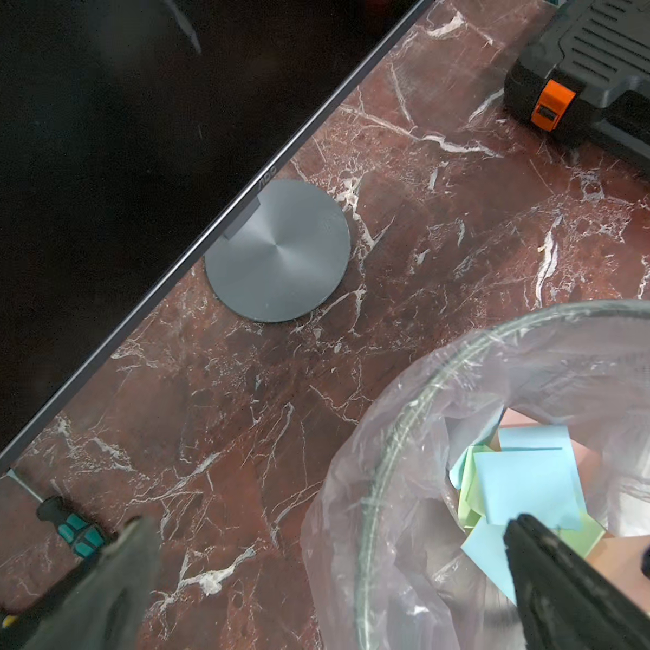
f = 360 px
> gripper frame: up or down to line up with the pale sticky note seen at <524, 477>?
In gripper coordinates, pointing straight at the pale sticky note seen at <524, 477> requires the gripper to move down.
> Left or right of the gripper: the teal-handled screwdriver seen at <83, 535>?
The lateral correction needed for the teal-handled screwdriver seen at <83, 535> is to the left.
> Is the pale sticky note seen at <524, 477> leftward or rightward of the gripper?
In the photo, the pale sticky note seen at <524, 477> is found to the right of the gripper.
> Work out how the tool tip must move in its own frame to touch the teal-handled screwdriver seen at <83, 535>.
Measured from the fingertips in the gripper frame, the teal-handled screwdriver seen at <83, 535> lies 0.266 meters left, 0.281 meters down and 0.190 meters forward.
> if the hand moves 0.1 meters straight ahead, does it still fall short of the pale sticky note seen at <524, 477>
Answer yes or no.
Yes.
